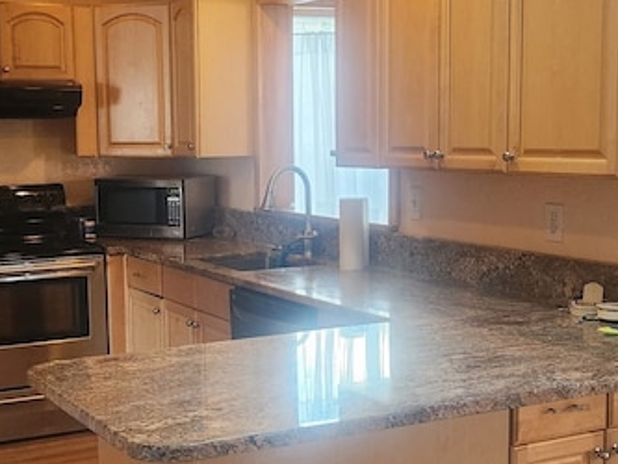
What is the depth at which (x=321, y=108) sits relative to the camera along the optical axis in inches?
203

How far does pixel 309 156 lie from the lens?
17.0 feet

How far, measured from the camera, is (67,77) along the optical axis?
5.09 m

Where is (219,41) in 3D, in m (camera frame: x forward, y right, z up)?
(4.81, -0.41, 0.88)

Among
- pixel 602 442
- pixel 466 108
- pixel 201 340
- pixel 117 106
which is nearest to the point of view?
pixel 602 442

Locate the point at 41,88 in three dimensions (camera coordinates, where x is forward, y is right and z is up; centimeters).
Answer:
(493, -128, 69)

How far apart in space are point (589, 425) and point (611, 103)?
32.1 inches

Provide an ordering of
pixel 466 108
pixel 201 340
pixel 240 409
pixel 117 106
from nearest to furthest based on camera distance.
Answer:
pixel 240 409, pixel 466 108, pixel 201 340, pixel 117 106

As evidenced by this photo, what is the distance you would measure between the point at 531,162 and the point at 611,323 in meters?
0.50

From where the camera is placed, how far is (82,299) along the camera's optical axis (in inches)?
193

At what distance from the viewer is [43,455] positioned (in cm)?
459

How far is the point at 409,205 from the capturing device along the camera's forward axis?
12.9ft

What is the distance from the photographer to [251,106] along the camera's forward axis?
491cm

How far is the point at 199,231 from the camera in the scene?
5.24 metres

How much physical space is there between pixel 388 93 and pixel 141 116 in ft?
6.41

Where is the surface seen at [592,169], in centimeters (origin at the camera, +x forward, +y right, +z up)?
(276, 74, 16)

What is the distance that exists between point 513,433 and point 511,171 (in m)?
0.87

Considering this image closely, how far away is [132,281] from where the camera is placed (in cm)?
493

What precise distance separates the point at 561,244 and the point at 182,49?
2303 millimetres

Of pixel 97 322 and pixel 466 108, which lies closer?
pixel 466 108

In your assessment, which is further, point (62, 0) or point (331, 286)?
point (62, 0)

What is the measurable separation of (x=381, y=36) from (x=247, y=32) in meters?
1.51
